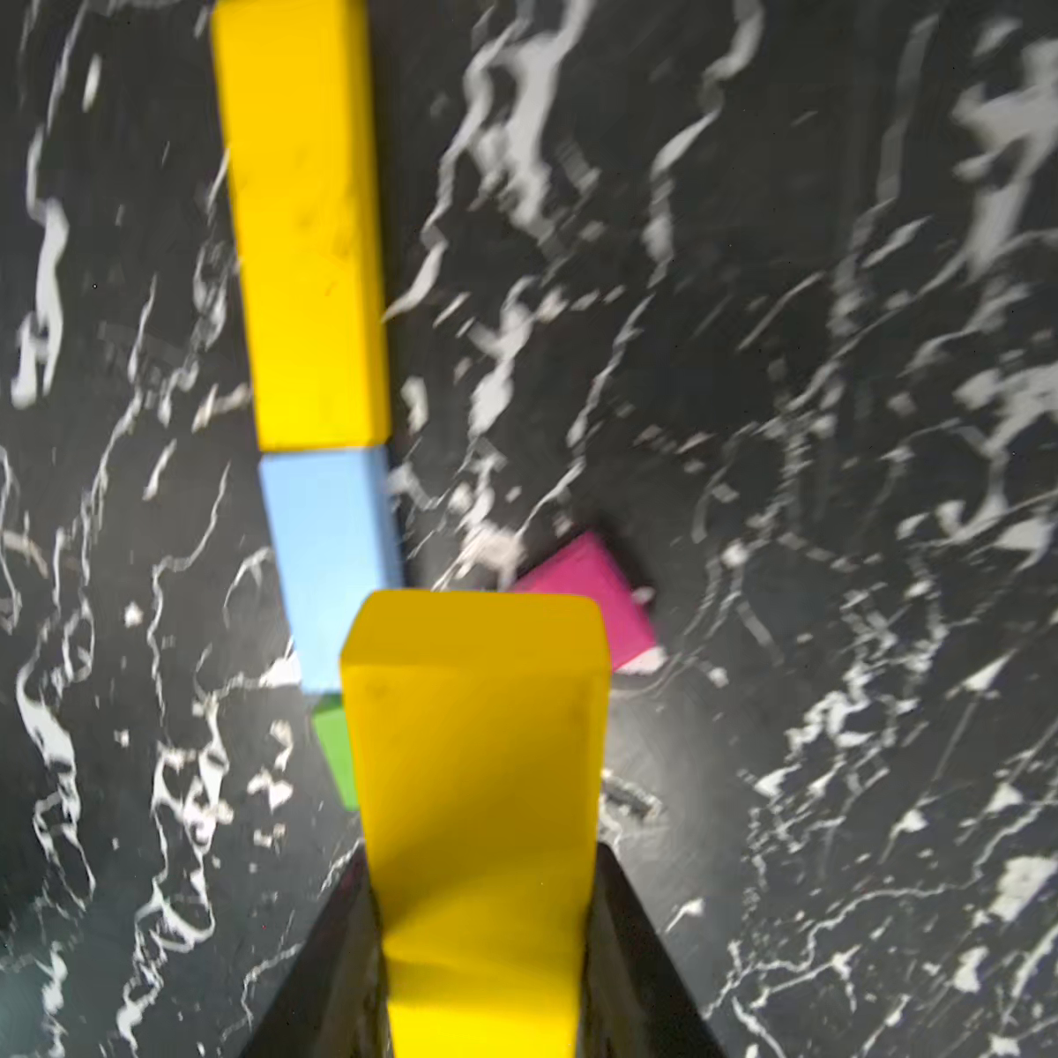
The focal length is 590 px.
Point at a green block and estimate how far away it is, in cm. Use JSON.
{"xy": [330, 736], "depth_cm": 16.4}
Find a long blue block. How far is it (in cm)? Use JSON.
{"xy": [324, 490], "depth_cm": 14.7}
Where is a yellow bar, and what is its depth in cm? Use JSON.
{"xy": [288, 46], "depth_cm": 12.6}
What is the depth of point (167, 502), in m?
0.17
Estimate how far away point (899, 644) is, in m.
0.15
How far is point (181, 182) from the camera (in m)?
0.15
